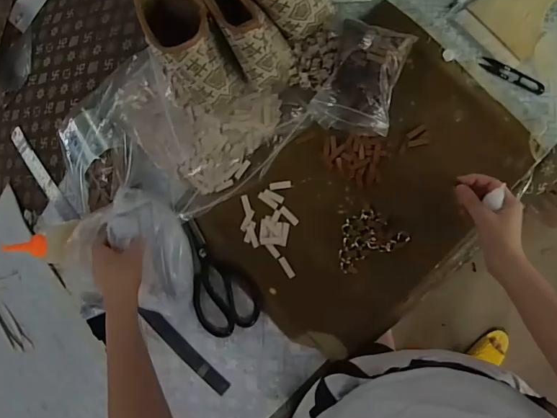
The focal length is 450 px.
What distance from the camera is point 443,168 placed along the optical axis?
1.888 feet

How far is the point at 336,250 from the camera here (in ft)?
1.996

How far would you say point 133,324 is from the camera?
507mm

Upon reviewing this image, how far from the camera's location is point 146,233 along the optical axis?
0.623 meters

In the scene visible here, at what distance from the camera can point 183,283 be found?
62.9 centimetres

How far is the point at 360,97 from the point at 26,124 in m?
0.655

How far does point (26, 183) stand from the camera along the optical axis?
0.793m

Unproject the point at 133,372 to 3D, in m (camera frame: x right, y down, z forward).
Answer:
(-0.174, 0.177, 0.461)

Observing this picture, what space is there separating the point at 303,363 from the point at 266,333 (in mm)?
68

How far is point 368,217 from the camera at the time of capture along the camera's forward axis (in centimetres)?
59.3

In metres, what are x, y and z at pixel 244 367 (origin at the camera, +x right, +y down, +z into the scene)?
(-0.059, 0.233, 0.637)

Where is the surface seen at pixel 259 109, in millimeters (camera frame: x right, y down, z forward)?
(-31, -144, 644)

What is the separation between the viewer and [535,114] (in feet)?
1.815

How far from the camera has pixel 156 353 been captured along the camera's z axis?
2.239 ft
